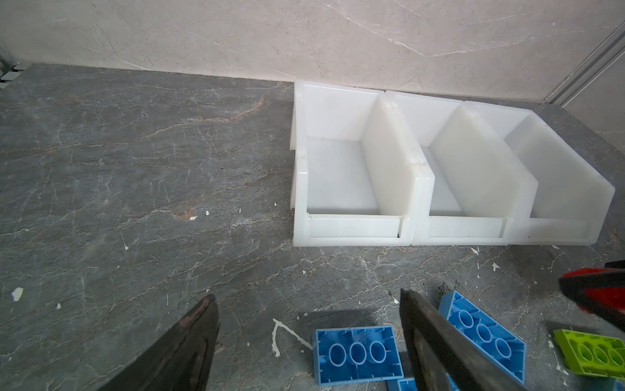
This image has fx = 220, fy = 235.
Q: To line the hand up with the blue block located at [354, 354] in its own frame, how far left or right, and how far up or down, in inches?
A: Go 1.3 inches right and 3.9 inches down.
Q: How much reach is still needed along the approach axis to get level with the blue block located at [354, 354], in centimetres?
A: It's 3.4 centimetres.
